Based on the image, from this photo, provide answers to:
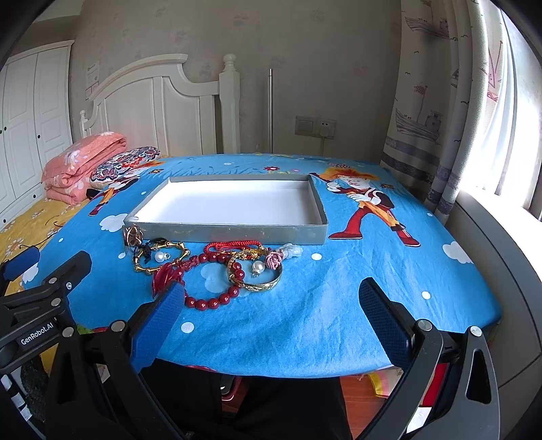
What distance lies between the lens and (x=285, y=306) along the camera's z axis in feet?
0.638

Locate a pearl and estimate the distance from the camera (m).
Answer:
[159, 257], 0.235 m

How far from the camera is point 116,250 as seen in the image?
251 mm

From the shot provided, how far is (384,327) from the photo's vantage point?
0.245ft

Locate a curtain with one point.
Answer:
(440, 102)

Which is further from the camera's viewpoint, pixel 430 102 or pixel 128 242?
pixel 430 102

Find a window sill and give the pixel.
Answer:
(501,237)

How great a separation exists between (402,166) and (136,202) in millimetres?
718

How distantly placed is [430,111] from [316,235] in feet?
1.815

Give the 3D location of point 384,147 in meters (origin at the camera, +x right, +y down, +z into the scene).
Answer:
(0.392, -0.266, 0.620)

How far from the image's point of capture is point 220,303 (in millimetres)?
192

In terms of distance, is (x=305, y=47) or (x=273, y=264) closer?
(x=273, y=264)

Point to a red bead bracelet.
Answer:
(217, 281)

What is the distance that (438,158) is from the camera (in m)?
0.459

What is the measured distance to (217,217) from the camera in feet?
1.059

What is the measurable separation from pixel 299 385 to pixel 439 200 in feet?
1.538

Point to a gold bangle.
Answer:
(257, 274)

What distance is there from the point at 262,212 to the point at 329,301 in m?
0.186

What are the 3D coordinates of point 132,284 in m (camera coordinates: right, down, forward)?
(-0.169, 0.073, 0.203)

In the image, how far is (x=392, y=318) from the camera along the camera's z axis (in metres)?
0.070

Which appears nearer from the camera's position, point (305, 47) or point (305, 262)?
point (305, 262)

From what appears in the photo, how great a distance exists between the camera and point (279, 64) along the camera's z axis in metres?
0.730
